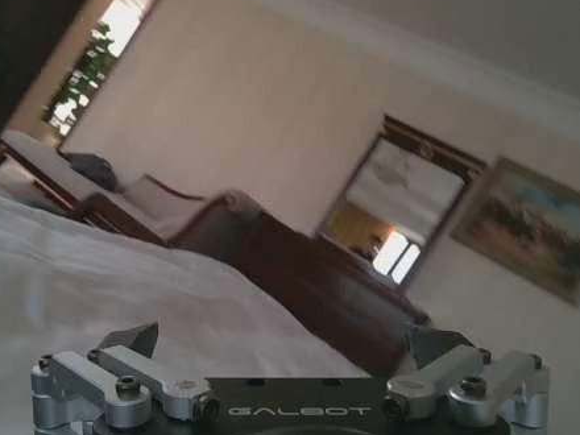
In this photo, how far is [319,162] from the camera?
3676 millimetres

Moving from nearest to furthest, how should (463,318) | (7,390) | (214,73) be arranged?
(7,390)
(463,318)
(214,73)

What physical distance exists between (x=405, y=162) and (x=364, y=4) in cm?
115.5

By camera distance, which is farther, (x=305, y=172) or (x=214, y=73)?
(x=214, y=73)

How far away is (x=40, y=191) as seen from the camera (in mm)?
3940

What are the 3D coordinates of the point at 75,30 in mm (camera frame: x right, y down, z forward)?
(-2025, -1766, 4731)

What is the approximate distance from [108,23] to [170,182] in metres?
1.766

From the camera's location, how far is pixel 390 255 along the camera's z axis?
3363mm

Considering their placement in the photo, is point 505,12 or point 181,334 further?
point 505,12

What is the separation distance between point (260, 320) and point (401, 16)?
2.965m

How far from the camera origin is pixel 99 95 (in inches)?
171.89

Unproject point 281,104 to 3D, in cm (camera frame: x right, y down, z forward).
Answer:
(-6.8, -84.3, 386.2)

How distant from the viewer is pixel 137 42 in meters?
4.378

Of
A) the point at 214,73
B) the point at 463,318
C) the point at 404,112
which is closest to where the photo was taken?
the point at 463,318

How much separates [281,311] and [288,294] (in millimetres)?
1593

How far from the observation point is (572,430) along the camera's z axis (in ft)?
9.575

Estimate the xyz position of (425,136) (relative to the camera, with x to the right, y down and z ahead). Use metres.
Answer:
(0.877, -0.529, 3.426)

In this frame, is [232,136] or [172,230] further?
[232,136]

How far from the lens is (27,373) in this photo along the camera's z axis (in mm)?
383

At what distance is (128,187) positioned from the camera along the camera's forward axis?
12.895 ft

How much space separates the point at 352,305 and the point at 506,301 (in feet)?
3.189

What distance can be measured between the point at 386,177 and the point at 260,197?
90.3cm

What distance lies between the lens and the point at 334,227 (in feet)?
11.477
